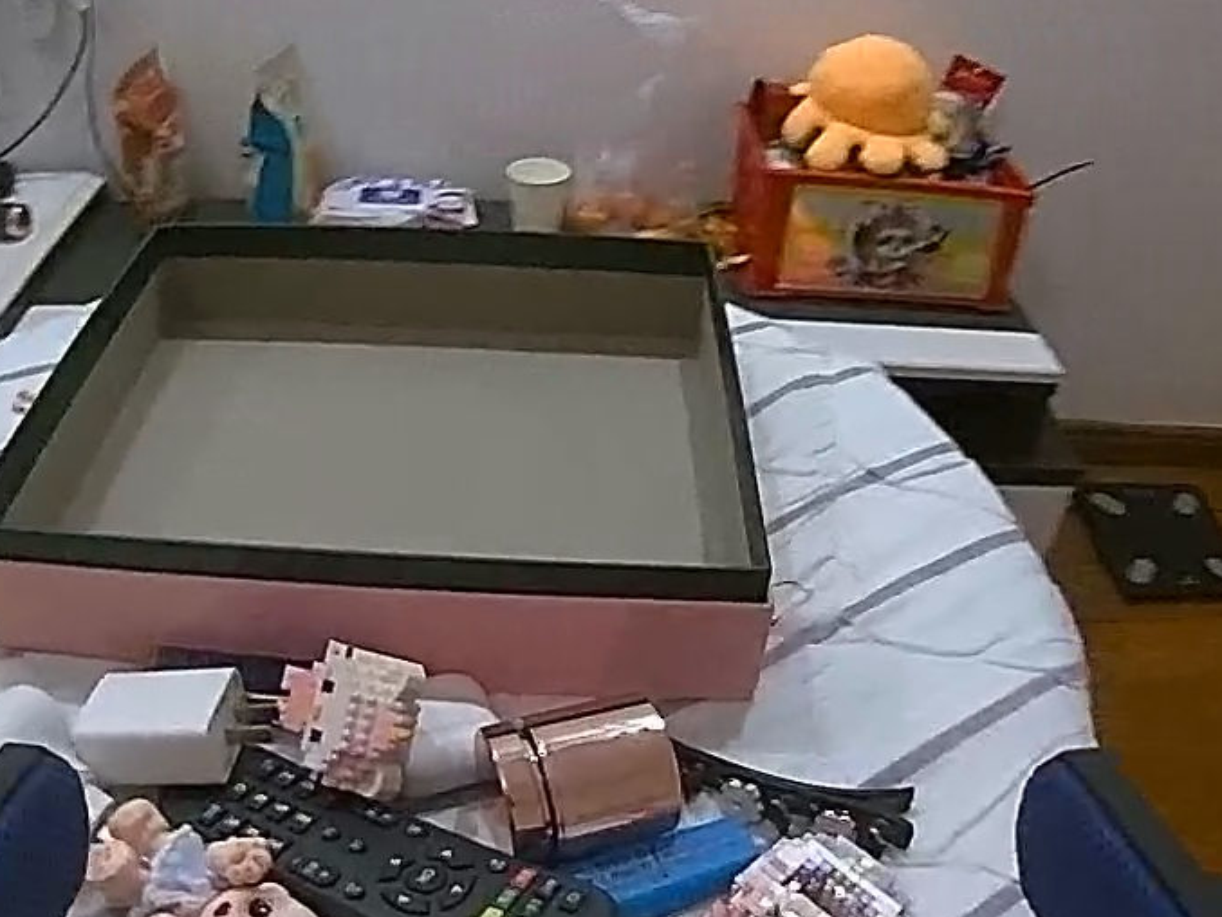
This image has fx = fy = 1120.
If the arm swaps the places of the pink block toy @ (361, 715) and the white charger @ (157, 724), which way does the white charger @ (157, 724) travel in the image, left or right?
Right
If a visual-servo error is the pink block toy @ (361, 715)'s pixel position minus the white charger @ (157, 724)'s, does the x part of that error point right or left?
Right
Starting from the middle of the photo, should the arm slide right or left to avoid the scale @ (1174, 535)?
Left
